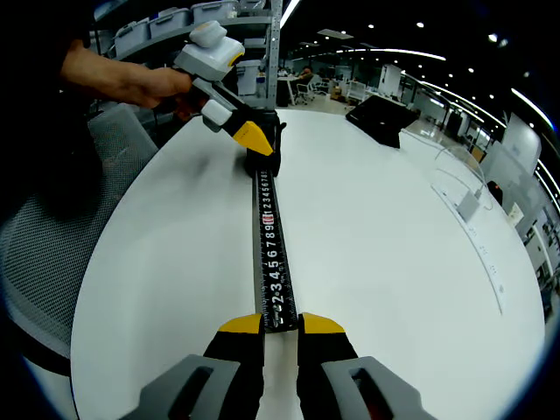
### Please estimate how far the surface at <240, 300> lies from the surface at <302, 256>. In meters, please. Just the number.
0.069

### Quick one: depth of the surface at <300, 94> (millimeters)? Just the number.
3481

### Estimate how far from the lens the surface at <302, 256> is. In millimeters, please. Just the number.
170

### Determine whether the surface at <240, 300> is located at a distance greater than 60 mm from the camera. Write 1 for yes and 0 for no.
1

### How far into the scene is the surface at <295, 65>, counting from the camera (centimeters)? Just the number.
385.0

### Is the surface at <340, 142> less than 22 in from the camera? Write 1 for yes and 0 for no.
1

